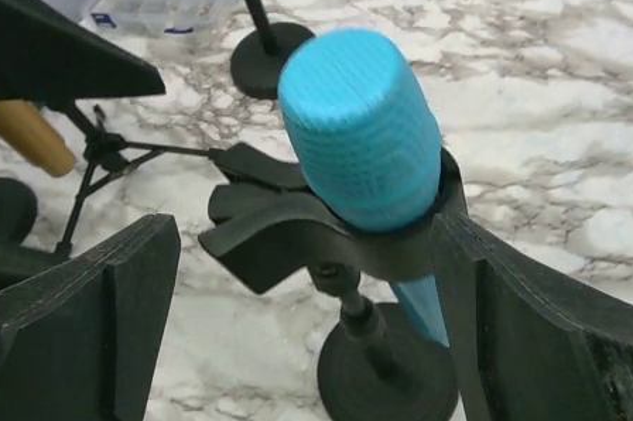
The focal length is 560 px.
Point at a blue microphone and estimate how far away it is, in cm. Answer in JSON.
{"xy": [361, 126], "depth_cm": 14.4}
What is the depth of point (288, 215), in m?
0.20
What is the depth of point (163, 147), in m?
0.58
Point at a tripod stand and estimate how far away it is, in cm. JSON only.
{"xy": [263, 51], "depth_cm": 63.8}
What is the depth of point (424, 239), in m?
0.19
